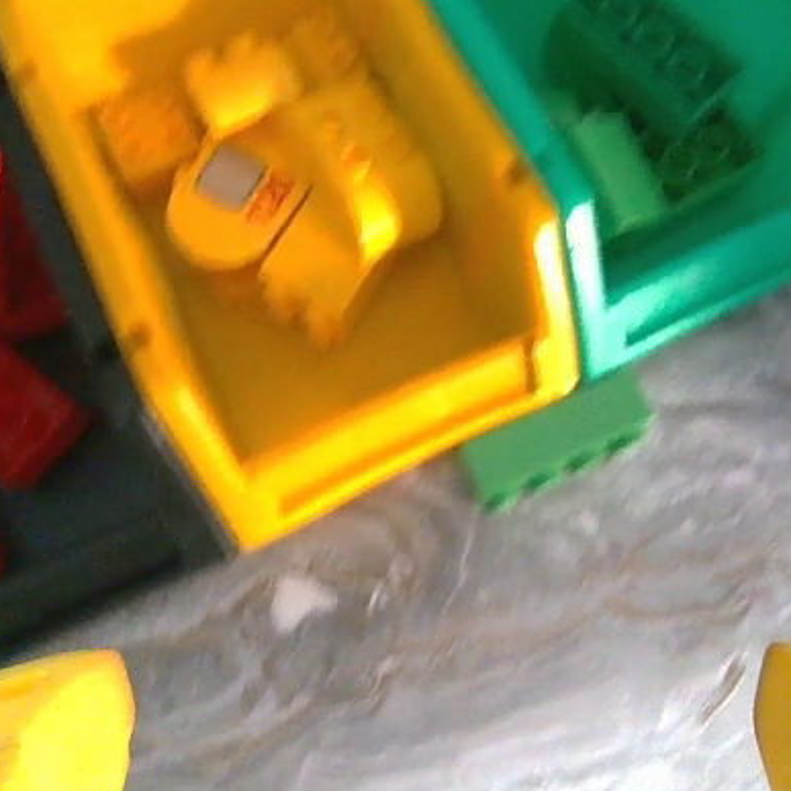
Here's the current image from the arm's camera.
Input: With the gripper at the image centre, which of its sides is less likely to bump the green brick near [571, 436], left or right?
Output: left
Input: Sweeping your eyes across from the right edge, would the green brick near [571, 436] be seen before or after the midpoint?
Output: before
